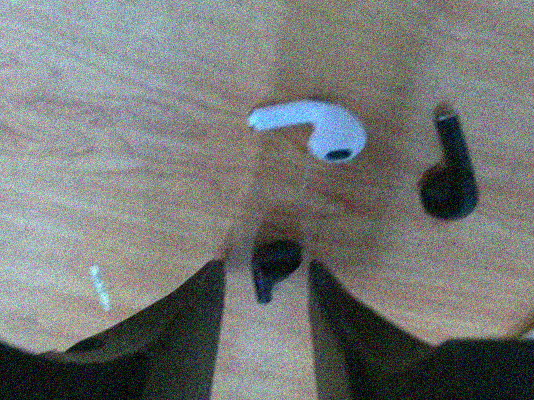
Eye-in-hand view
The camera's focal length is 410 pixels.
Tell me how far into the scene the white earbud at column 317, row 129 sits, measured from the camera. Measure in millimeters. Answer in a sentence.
The white earbud at column 317, row 129 is at a depth of 111 millimeters.
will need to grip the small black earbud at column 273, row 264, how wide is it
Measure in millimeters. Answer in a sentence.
The small black earbud at column 273, row 264 is roughly 14 millimeters across.
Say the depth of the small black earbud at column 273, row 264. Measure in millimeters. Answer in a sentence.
The range from the camera to the small black earbud at column 273, row 264 is 143 millimeters.
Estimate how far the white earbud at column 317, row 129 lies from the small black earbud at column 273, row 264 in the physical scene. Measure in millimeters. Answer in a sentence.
The distance separating the small black earbud at column 273, row 264 and the white earbud at column 317, row 129 is roughly 54 millimeters.
